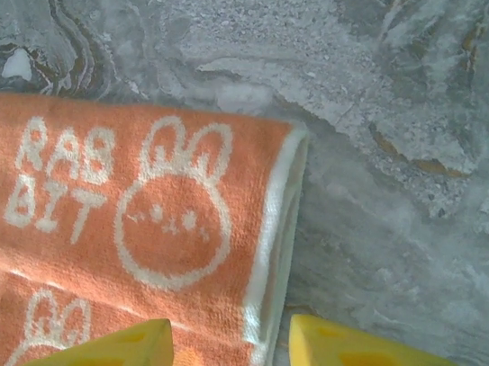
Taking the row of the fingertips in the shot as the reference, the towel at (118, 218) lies above it.
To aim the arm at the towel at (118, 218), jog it 4 cm left and 1 cm up.
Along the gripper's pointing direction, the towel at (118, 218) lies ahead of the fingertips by 5 cm.
